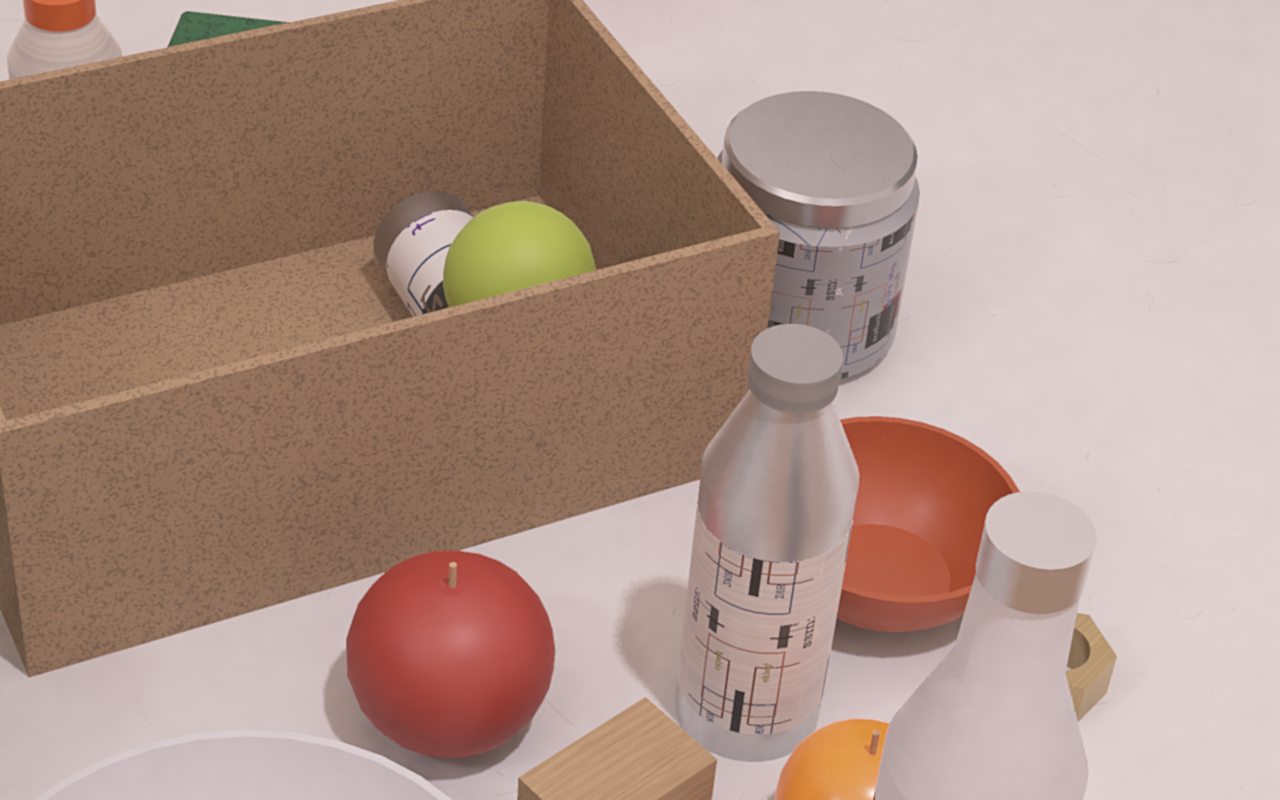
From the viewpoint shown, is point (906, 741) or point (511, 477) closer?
point (906, 741)

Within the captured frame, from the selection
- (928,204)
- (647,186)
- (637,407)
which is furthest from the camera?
(928,204)

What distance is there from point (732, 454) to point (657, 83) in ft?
1.433

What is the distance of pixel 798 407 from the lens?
814 mm

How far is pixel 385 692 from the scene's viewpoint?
86.6cm

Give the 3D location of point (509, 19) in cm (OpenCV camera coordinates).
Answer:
(-5.6, -16.4, 108.2)

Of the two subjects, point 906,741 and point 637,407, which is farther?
point 637,407

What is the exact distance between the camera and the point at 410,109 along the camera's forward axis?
1.089m

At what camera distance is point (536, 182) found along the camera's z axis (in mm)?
1149

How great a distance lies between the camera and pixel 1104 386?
3.556ft

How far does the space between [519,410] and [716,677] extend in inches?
5.23

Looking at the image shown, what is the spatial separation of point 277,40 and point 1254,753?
0.479 metres

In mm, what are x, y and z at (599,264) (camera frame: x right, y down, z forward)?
(-18, -60, 1109)

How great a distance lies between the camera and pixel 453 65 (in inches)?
42.68

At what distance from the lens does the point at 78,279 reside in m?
1.064

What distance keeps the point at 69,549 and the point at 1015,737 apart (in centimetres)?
36.0

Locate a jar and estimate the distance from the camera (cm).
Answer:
[831,213], 100.9 cm

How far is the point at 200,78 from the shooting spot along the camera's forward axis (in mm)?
1028
